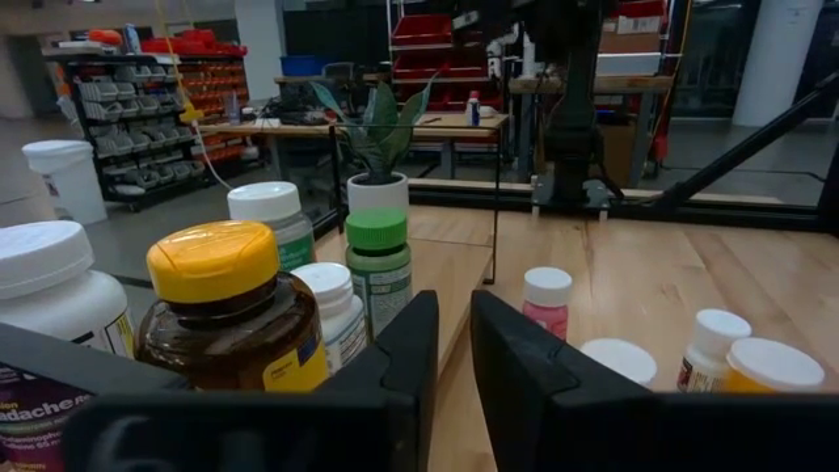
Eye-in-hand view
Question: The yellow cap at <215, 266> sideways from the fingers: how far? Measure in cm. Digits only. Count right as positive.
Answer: -8.4

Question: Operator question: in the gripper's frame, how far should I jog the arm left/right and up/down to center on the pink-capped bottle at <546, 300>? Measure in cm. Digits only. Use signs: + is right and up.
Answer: (8.9, -10.8)

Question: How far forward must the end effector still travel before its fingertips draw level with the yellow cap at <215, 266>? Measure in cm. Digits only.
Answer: 4.1

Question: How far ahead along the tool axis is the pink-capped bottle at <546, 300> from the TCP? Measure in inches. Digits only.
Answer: 8.3

